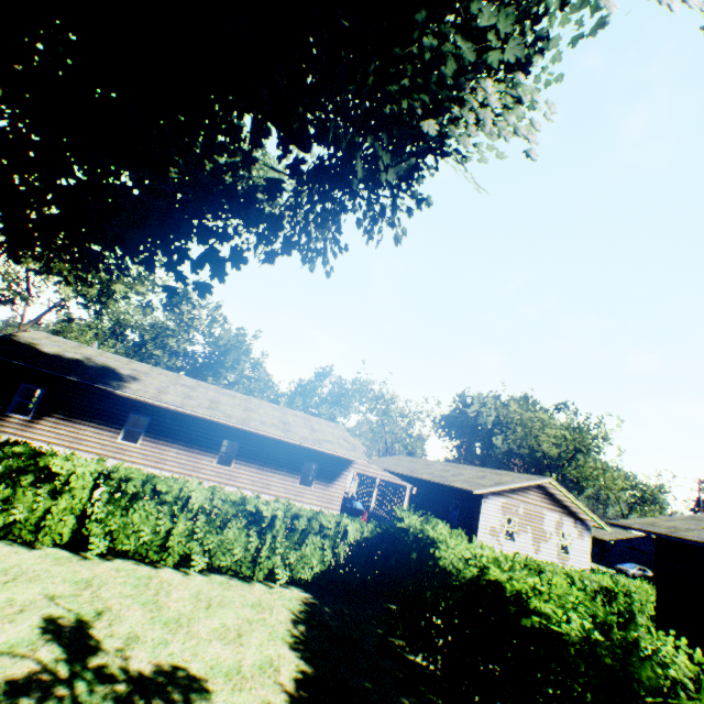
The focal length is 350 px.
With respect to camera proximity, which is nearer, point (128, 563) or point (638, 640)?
point (638, 640)

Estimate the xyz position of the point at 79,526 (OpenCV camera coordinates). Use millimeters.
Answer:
(-7571, 4849, 9789)

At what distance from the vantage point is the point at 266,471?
20922mm

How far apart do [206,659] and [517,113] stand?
13.5m

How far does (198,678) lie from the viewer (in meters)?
5.92

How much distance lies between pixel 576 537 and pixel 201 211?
31.0 meters

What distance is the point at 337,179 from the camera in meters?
10.3

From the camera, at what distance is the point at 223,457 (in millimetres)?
29312

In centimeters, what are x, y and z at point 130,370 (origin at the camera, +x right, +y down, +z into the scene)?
(-1361, 111, 2161)

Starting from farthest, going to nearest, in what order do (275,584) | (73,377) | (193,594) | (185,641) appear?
(73,377) → (275,584) → (193,594) → (185,641)

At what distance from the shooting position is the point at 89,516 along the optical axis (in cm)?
962

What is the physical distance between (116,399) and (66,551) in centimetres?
1130

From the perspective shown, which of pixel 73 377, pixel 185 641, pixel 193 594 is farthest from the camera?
pixel 73 377

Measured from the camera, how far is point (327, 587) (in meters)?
11.7

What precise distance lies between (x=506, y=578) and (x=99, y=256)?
42.4 feet

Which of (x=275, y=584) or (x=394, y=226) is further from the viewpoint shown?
(x=275, y=584)

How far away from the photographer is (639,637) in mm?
3871

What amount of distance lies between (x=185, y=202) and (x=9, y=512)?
931 centimetres

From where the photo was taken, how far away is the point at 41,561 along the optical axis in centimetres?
830

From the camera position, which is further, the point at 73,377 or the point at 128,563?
the point at 73,377

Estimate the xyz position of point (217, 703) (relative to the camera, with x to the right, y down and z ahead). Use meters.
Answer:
(-2.10, 5.48, 5.48)

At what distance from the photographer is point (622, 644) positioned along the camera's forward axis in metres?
3.85

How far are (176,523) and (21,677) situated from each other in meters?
5.08
